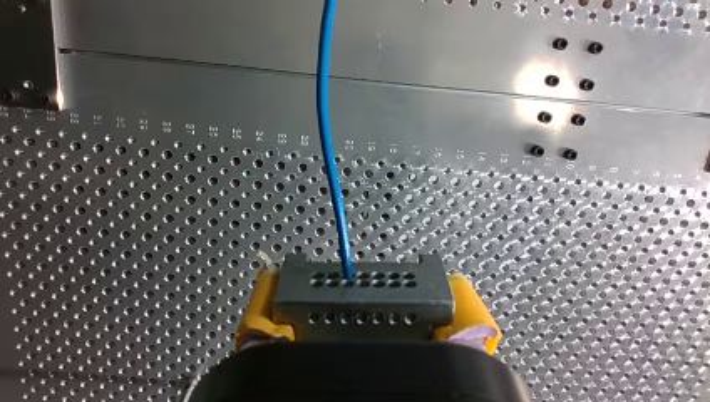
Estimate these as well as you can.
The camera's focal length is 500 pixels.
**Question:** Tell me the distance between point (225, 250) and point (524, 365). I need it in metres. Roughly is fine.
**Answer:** Looks like 0.32m.

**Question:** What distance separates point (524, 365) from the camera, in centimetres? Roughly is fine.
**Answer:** Estimated at 52cm.

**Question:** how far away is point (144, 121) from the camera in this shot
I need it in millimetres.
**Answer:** Estimated at 439mm.

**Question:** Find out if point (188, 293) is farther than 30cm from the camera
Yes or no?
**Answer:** yes

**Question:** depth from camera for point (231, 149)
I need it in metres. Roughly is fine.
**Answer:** I'd say 0.45m.

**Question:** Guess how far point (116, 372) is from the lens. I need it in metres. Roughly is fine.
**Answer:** It's about 0.52m away.

